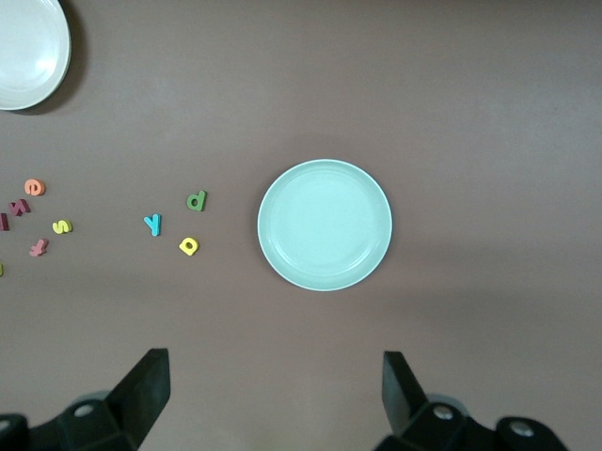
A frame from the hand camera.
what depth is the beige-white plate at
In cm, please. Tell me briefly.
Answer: Looks like 52.8 cm.
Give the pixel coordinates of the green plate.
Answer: [324, 225]
